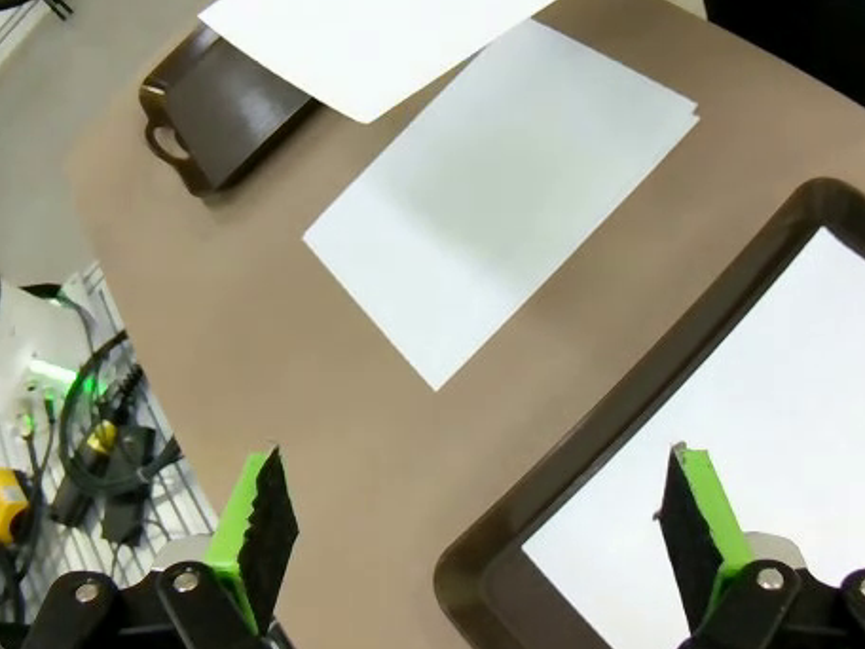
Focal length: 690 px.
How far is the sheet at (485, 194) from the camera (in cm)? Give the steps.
Physical size: about 29.9 cm
Edge pixels: (368, 314), (614, 63)
Size in pixels = sqrt((614 - 368)^2 + (314 - 63)^2) = 351 px
Depth = focal length * physical size / size in pixels = 690 * 29.9 / 351 = 58.8 cm
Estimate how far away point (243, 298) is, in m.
0.606
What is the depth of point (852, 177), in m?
0.450
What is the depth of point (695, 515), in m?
0.112
